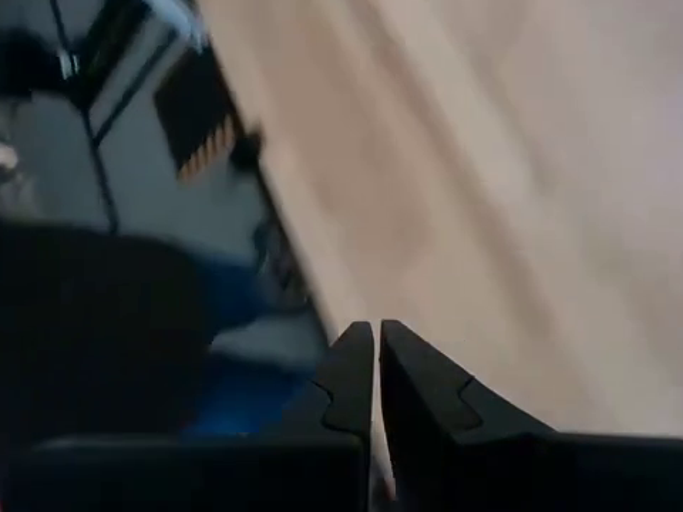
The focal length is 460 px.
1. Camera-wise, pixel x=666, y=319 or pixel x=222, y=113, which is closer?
Going with pixel x=666, y=319.
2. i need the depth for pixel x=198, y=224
Looks like 185 centimeters.
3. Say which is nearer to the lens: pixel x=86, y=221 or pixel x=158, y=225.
Pixel x=158, y=225 is nearer the lens.
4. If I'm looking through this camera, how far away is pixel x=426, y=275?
Somewhere near 38 centimeters.
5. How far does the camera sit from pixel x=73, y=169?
Maybe 252 centimeters.
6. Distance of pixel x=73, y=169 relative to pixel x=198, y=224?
120 centimeters
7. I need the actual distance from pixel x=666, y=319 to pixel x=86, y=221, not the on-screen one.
About 268 centimeters.
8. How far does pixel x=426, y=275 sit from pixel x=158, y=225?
Estimated: 187 centimeters.
